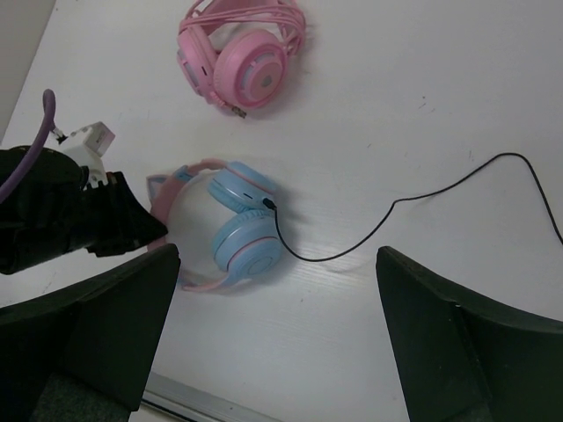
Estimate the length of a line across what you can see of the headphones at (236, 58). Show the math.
True span: about 14.8 cm
Opposite edges: (177, 58), (288, 58)
Span in the image = 288 - 177 = 111 px
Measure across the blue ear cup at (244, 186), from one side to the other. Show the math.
True span: about 5.4 cm
Opposite edges: (229, 209), (255, 171)
Span in the image = sqrt((255 - 229)^2 + (209 - 171)^2) = 46 px
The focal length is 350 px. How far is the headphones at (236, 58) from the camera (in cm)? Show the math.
Distance = focal length * true span / span in the image = 350 * 14.8 / 111 = 46.7 cm
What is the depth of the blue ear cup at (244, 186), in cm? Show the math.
Distance = focal length * true span / span in the image = 350 * 5.4 / 46 = 41.1 cm
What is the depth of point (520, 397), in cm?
6.0
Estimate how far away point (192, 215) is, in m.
0.502
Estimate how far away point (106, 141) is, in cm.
41.0
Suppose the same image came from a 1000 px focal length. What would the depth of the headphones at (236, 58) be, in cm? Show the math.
Distance = focal length * true span / span in the image = 1000 * 14.8 / 111 = 133.3 cm
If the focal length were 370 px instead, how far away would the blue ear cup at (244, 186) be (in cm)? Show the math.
Distance = focal length * true span / span in the image = 370 * 5.4 / 46 = 43.4 cm
